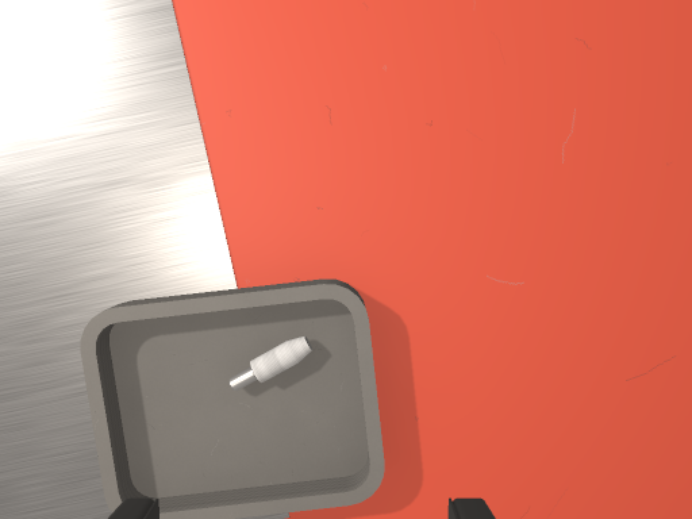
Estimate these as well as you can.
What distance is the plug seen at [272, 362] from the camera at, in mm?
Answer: I'd say 194 mm.
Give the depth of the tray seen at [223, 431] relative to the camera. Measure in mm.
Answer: 206 mm.
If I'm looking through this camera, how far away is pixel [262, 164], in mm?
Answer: About 200 mm from the camera.
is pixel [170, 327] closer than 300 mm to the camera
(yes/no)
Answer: Yes
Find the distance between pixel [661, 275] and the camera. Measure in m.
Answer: It's roughly 0.206 m from the lens.
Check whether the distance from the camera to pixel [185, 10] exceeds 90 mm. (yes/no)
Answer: Yes
